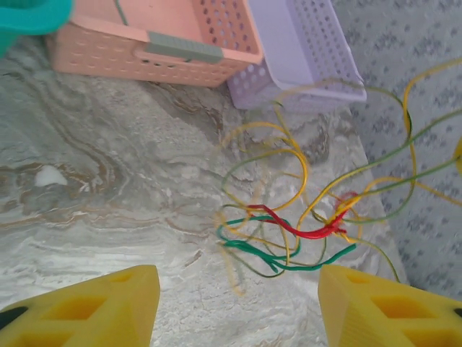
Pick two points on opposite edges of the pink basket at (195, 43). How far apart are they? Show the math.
Real size ≈ 20.9 cm
Edges: (47, 43), (259, 43)
Size in the image = 259 - 47 = 212 px
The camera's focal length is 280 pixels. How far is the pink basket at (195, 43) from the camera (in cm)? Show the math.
Depth = focal length * real size / size in the image = 280 * 20.9 / 212 = 27.6 cm
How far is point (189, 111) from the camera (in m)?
0.34
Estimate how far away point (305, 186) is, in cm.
44.1
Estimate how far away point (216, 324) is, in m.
0.28
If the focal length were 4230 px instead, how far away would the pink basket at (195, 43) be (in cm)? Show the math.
Depth = focal length * real size / size in the image = 4230 * 20.9 / 212 = 417.0 cm
